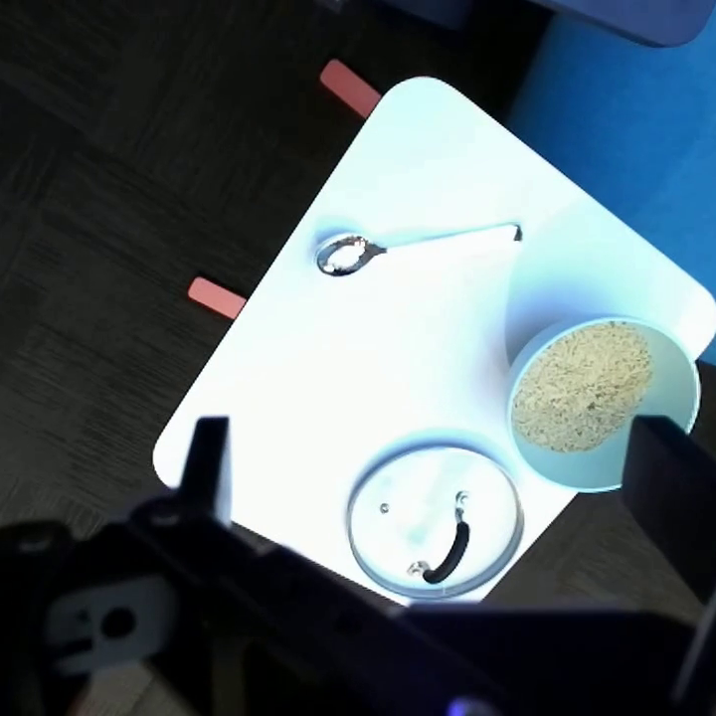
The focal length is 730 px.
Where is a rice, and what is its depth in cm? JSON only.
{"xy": [585, 381], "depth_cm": 62.9}
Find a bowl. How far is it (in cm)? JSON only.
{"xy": [585, 470], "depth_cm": 62.8}
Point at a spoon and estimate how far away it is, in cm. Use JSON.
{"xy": [346, 252], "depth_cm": 58.5}
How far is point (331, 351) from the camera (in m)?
0.633
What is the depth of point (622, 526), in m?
1.503
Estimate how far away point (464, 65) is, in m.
1.151
